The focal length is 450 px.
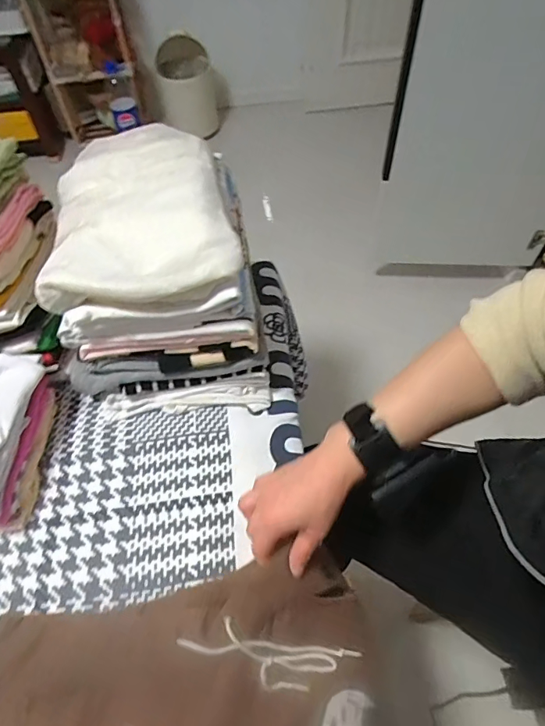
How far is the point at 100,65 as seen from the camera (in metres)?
1.316

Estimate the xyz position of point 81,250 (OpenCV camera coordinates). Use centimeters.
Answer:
(-19.5, -11.5, 45.8)

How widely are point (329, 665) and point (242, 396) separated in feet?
0.973

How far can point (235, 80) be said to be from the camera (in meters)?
1.425

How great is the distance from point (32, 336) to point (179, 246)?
0.729 ft

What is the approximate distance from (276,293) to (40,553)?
450mm

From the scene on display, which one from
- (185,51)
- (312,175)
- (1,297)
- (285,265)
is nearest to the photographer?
(1,297)

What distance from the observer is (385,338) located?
75.26 inches

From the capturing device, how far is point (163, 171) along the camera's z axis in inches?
19.15

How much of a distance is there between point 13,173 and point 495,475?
614mm

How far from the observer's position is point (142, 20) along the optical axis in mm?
1196

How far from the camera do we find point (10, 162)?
508mm

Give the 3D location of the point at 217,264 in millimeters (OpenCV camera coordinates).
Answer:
(-54, -97, 441)

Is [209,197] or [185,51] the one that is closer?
[209,197]

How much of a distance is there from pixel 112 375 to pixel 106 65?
1.165m

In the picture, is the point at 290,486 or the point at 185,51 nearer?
the point at 290,486

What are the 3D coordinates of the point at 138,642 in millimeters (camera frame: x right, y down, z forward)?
(-119, 250, 400)

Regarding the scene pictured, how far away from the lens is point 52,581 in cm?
44.4

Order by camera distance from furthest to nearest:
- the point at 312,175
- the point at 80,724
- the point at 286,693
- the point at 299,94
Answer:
the point at 312,175
the point at 299,94
the point at 286,693
the point at 80,724

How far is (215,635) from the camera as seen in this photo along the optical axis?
0.399m

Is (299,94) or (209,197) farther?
(299,94)

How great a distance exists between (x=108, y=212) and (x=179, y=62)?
1.053 metres

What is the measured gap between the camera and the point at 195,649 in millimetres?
392
